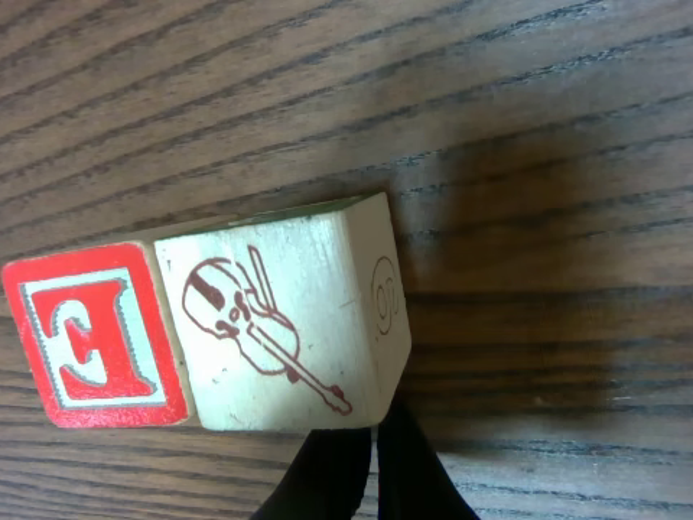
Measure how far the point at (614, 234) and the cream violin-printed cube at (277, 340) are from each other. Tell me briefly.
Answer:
About 5.8 cm, straight-line.
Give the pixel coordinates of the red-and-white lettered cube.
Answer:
(96, 354)
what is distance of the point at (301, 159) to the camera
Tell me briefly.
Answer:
9.0 cm or so.
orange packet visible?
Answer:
No.
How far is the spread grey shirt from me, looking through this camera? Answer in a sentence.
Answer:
I don't see a spread grey shirt.
